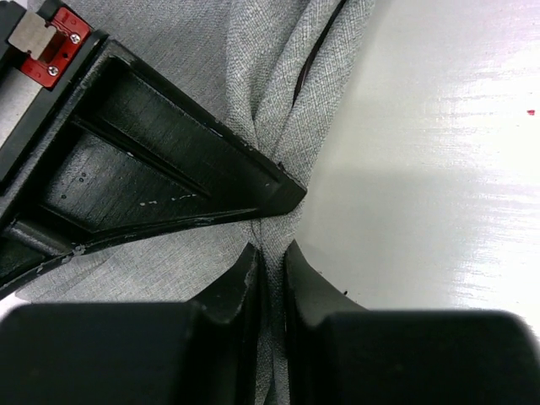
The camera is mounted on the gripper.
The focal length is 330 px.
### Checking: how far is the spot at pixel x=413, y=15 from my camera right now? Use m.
0.120m

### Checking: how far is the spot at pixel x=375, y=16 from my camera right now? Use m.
0.126m

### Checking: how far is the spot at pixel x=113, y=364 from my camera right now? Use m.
0.031m

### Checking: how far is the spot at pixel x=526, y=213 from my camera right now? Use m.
0.110m

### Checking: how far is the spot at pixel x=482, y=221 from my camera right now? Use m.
0.116m

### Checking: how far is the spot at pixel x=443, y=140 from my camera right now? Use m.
0.120m

